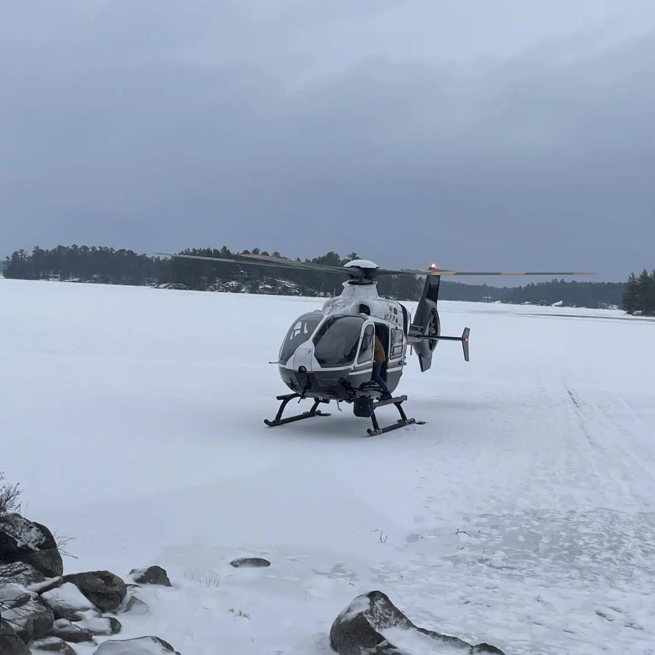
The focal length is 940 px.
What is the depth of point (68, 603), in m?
6.523
